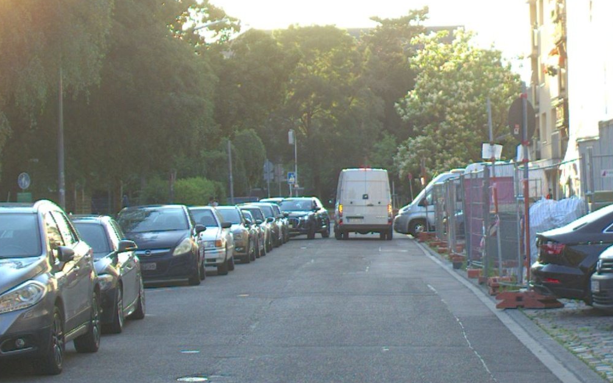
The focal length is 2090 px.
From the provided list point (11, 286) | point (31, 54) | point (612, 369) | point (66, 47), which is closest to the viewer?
point (11, 286)

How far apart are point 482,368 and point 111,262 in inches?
177

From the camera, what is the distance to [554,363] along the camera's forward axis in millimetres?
19824

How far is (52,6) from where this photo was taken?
150 ft

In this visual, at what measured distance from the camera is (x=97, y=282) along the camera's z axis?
20173mm

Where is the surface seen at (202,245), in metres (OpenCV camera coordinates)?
(-1.83, 0.96, 36.87)

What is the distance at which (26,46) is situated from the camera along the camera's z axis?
43.4 metres

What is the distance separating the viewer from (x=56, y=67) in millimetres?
43281

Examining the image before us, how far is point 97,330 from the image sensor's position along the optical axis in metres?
20.3

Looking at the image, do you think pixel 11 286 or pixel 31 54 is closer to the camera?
pixel 11 286

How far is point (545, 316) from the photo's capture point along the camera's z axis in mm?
26094

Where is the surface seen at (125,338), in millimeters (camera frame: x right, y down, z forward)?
(-2069, 1663, 23825)

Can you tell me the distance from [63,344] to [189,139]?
154 ft

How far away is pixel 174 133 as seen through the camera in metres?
62.0

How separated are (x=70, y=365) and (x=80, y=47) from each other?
2780cm

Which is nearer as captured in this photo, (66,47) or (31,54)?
(31,54)

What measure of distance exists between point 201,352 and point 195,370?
8.32ft

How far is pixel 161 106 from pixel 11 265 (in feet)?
148

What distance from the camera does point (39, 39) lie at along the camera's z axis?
4342 cm

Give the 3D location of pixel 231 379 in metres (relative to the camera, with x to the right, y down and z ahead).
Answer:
(-0.66, 1.65, 18.48)

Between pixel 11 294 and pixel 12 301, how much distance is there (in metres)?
0.09

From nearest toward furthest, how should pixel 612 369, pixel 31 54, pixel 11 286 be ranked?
pixel 11 286
pixel 612 369
pixel 31 54
